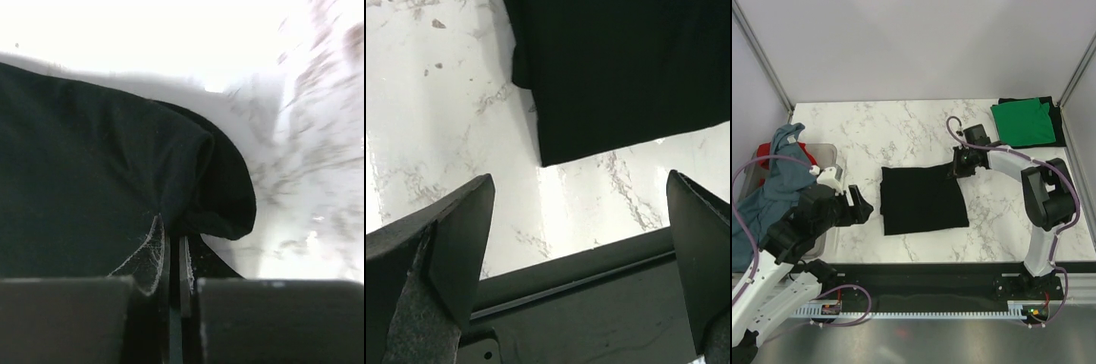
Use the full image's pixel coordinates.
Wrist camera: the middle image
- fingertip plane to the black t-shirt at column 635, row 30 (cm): 21.9
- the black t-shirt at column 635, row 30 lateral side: right
